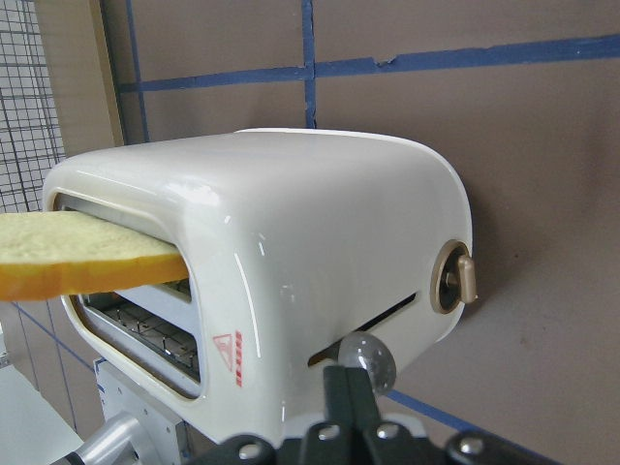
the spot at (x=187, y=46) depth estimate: 405 mm.
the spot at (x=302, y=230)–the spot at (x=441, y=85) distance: 144 mm.
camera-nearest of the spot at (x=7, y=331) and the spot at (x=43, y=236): The spot at (x=43, y=236).
